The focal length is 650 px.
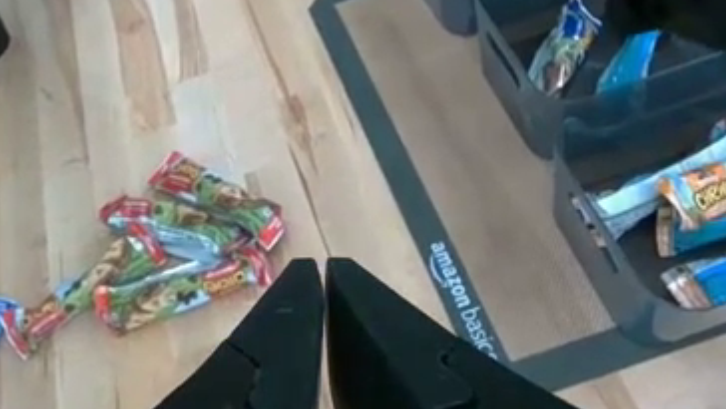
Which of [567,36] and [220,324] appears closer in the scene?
[220,324]

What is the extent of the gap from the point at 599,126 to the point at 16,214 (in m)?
0.472

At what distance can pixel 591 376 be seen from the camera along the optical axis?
16.87 inches

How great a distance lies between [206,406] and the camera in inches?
2.37

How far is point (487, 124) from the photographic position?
0.535 m

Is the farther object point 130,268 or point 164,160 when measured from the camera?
point 164,160

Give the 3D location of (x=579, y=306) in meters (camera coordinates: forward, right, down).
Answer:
(0.452, 0.140, 0.066)

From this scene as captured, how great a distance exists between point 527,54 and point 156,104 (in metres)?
0.330

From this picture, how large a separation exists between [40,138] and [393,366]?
1.970ft

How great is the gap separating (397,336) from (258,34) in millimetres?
576

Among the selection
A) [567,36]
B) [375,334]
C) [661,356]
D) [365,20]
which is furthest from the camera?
[365,20]

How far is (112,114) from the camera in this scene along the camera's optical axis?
585 millimetres

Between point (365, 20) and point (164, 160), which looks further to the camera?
point (365, 20)

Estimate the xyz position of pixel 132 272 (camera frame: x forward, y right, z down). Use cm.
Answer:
(48.3, -17.7, 5.2)

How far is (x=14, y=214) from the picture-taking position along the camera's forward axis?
1.764ft

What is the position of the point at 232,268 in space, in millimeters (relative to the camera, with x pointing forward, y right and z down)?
(465, -95, 46)

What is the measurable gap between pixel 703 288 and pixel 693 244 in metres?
0.034

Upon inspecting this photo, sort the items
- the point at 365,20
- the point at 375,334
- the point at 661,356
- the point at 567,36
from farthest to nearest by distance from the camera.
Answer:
1. the point at 365,20
2. the point at 567,36
3. the point at 661,356
4. the point at 375,334

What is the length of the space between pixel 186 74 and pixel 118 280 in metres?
0.220

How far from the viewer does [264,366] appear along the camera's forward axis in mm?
69

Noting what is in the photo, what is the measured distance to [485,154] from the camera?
0.520 meters

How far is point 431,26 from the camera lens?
59.6cm

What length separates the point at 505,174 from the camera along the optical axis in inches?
20.04
